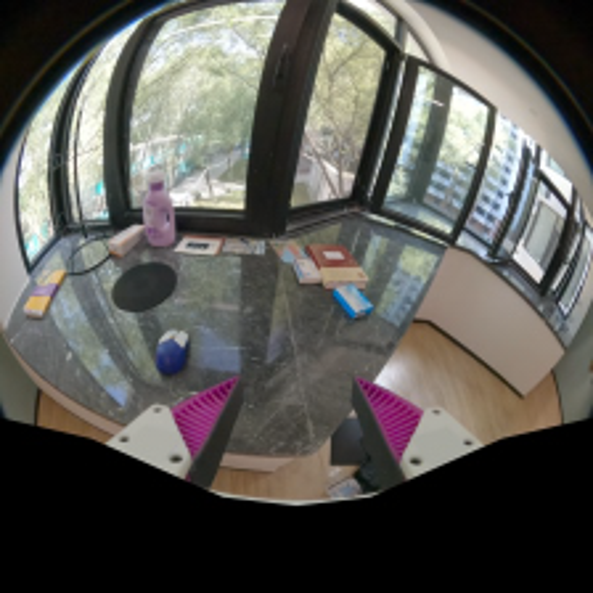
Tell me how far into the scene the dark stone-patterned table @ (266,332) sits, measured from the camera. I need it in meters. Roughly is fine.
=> Close to 0.53 m.
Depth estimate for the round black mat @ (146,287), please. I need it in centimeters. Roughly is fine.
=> The round black mat @ (146,287) sits about 57 cm away.
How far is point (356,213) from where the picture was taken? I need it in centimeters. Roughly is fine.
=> 125 cm or so.
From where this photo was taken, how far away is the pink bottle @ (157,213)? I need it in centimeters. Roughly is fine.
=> About 63 cm.
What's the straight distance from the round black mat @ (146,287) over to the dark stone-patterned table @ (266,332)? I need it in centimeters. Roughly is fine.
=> Just about 38 cm.
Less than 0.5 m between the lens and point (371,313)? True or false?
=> False.
